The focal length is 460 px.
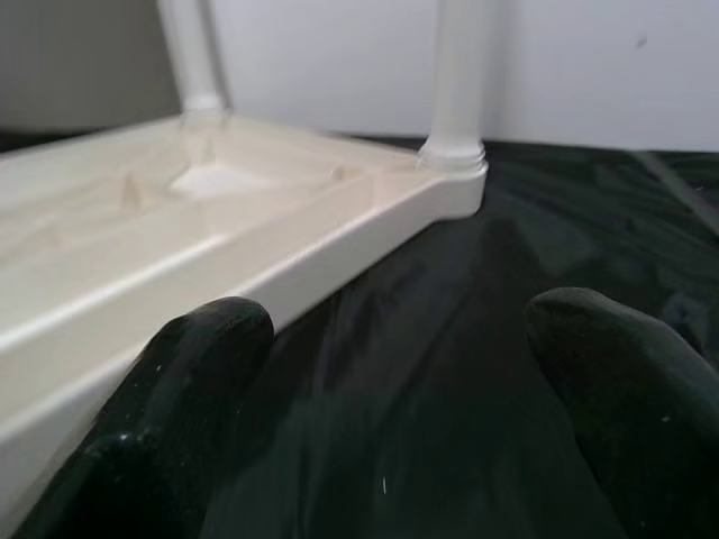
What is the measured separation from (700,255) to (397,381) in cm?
22.0

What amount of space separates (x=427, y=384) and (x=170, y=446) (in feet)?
0.482

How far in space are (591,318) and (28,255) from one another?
11.67 inches

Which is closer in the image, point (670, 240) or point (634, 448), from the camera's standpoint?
point (634, 448)

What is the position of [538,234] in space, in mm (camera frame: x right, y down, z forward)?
(122, -20, 309)

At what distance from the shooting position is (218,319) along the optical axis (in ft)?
0.267

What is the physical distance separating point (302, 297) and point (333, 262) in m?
0.026

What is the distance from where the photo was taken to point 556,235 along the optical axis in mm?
306

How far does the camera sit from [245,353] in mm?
85

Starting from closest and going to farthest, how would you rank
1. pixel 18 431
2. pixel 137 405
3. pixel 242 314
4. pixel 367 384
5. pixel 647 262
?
pixel 137 405 < pixel 242 314 < pixel 18 431 < pixel 367 384 < pixel 647 262

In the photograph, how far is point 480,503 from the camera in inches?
5.76

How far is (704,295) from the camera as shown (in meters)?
0.243

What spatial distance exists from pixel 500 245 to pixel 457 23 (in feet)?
0.477

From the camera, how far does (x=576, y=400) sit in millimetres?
81

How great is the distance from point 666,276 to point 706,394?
0.780 feet

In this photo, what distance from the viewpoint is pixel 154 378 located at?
6.5 cm

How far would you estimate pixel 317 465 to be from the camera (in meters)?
0.161

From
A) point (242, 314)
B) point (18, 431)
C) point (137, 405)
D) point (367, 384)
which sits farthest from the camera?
point (367, 384)

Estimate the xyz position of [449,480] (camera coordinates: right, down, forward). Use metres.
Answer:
(0.031, 0.074, 0.154)

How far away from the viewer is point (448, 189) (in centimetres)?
31.5

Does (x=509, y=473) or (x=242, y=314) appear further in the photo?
(x=509, y=473)

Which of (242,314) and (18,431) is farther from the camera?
(18,431)

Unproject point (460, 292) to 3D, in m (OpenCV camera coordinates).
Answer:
(0.056, 0.016, 0.254)
